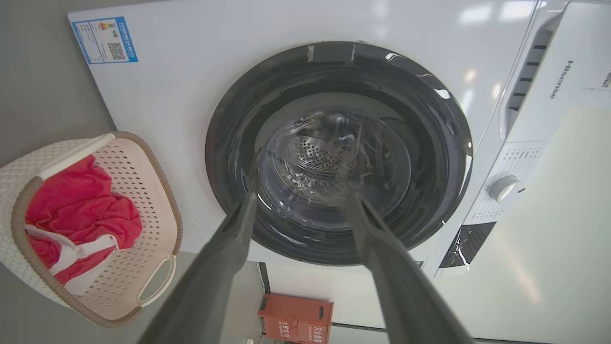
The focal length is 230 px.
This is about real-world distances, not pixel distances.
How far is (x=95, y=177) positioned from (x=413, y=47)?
624 mm

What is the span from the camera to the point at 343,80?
37.6 cm

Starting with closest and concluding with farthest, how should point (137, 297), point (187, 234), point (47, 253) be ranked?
point (47, 253) < point (137, 297) < point (187, 234)

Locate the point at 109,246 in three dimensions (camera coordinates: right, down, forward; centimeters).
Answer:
(-36.0, 11.9, 42.2)

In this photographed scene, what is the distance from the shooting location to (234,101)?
430mm

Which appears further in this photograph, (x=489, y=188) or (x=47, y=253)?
(x=489, y=188)

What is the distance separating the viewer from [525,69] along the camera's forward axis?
38.1 centimetres

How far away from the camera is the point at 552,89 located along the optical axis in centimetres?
40.9

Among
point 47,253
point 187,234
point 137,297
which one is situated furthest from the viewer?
point 187,234

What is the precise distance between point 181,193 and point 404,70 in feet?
1.87

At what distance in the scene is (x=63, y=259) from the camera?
13.39 inches

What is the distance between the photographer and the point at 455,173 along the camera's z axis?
454 millimetres

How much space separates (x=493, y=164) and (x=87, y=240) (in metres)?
0.82

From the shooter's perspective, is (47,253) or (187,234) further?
(187,234)

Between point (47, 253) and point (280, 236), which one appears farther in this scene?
point (280, 236)

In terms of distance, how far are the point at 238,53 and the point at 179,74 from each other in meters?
0.13

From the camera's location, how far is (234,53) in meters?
0.41

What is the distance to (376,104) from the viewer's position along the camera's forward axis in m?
0.40

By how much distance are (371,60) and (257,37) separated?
18.8 cm

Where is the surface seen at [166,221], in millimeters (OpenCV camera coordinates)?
(-331, 96, 559)

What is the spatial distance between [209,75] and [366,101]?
0.29 metres

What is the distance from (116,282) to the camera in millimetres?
475

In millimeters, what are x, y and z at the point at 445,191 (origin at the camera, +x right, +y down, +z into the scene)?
(289, 19, 473)
